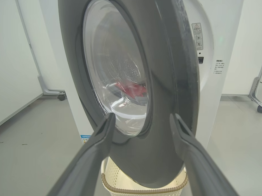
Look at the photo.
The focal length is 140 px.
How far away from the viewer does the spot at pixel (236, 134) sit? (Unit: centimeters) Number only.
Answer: 73.8
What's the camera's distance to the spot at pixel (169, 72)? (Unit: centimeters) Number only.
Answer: 12.3
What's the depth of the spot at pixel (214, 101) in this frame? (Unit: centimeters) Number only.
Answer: 47.3
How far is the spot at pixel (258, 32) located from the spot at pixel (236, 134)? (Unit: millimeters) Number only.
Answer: 701
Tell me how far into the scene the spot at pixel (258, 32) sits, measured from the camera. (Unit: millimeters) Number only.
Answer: 818
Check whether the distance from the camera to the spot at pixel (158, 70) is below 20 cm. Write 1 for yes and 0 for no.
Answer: 1
